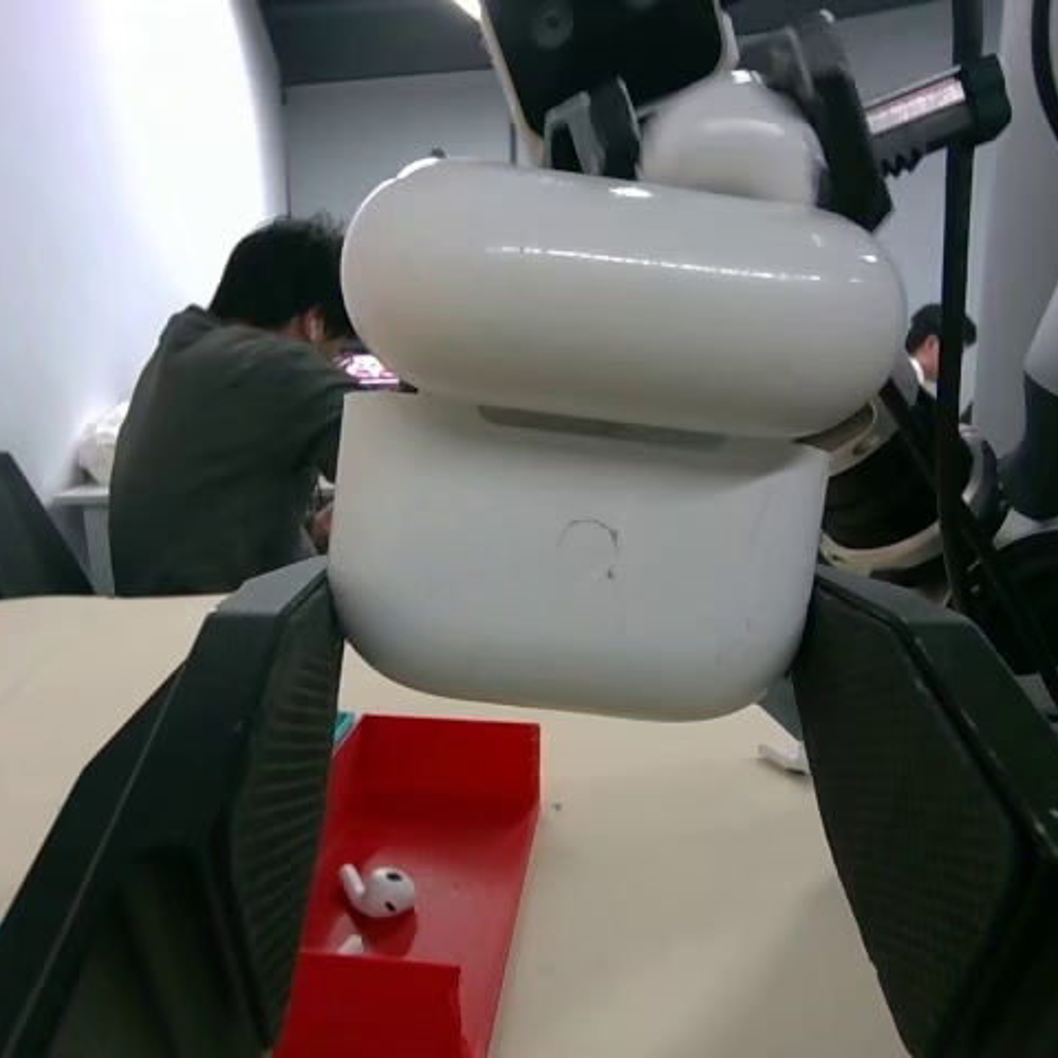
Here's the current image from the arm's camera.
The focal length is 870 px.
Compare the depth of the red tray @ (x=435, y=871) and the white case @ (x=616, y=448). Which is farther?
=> My answer is the red tray.
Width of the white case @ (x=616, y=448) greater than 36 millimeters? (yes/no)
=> yes
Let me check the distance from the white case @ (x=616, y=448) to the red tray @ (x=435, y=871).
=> My estimate is 27.2 centimeters.
